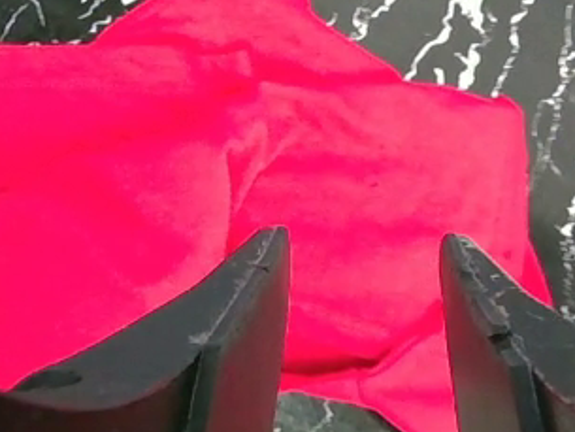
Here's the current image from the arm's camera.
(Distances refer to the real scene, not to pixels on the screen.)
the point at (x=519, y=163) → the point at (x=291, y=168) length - 0.142 metres
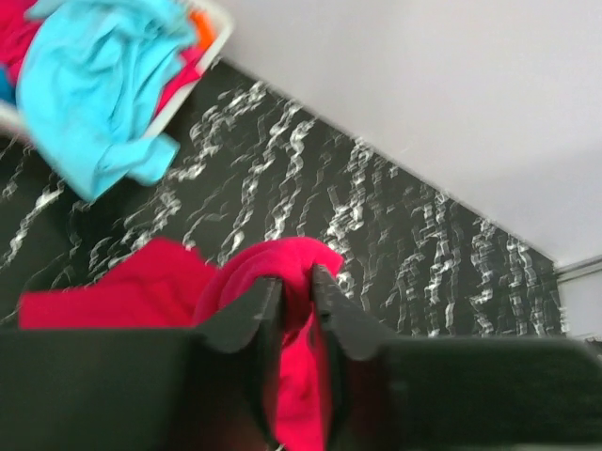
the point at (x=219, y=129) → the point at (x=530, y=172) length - 0.602 metres
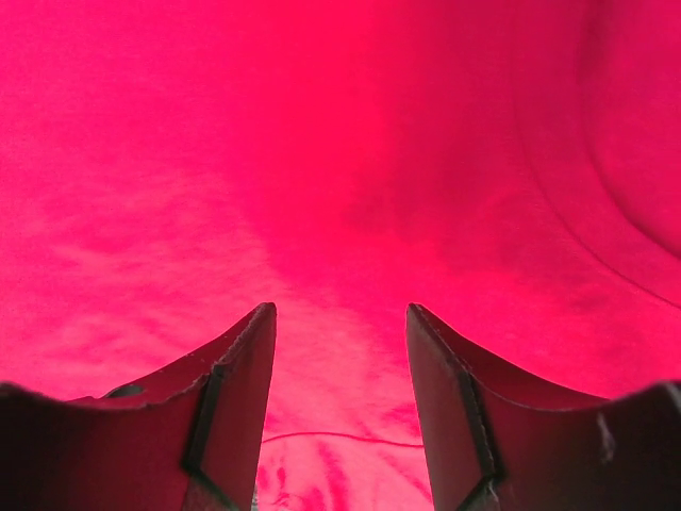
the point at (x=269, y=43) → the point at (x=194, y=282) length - 0.115 metres
